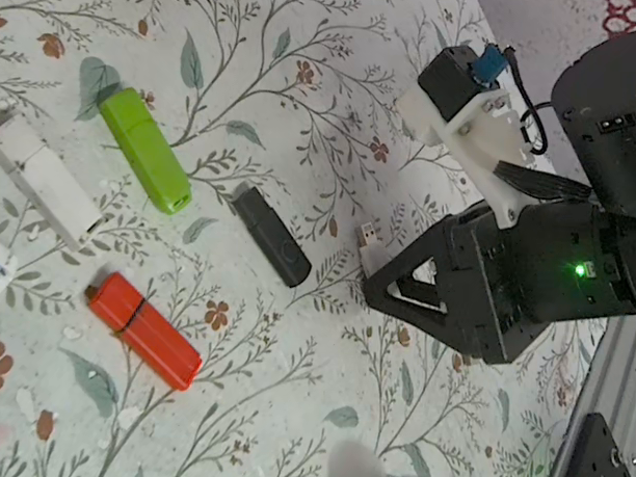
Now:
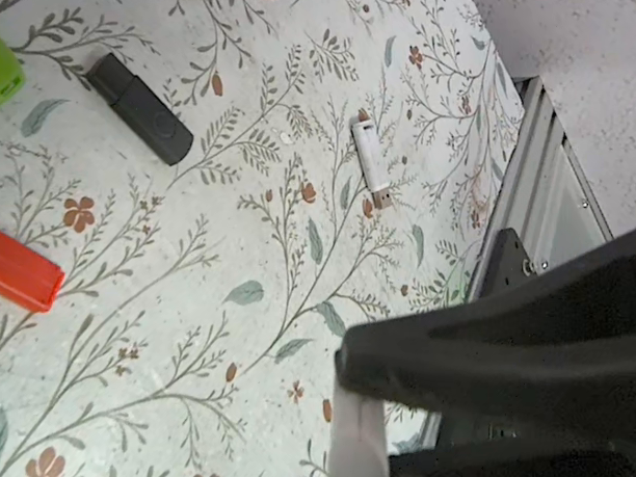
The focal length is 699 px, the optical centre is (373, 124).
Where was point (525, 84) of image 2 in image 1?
hidden
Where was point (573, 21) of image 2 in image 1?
out of view
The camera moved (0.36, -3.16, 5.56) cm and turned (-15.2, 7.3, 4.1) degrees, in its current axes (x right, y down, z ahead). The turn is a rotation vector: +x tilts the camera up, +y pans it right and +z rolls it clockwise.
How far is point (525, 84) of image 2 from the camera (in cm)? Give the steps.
In image 1: hidden, so can't triangulate
Depth by eye ≈ 77.9 cm
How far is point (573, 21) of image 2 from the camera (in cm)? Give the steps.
In image 1: out of view, so can't triangulate
Depth by eye ≈ 73.0 cm
